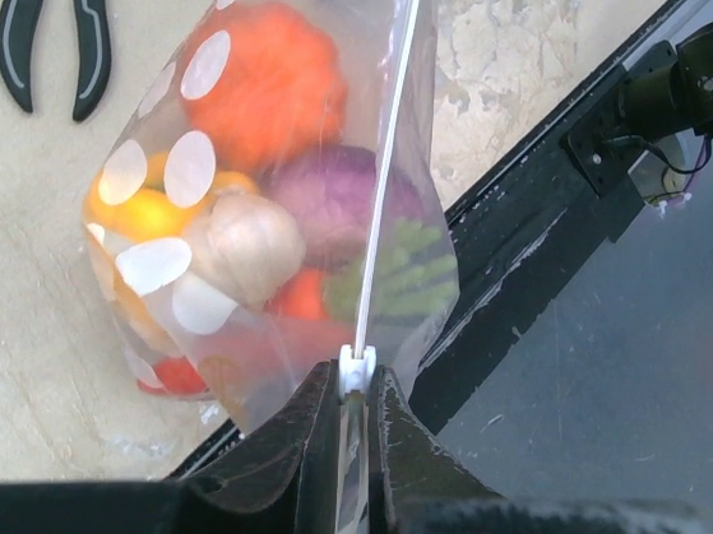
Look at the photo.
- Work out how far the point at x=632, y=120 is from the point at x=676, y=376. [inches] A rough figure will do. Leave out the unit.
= 10
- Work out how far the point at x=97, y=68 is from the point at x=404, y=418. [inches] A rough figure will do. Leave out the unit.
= 13
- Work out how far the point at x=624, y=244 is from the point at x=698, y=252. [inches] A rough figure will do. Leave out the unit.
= 5
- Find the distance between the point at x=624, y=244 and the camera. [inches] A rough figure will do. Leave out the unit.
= 20
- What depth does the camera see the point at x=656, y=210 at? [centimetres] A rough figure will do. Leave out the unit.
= 54
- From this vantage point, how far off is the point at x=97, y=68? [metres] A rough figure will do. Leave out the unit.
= 0.33
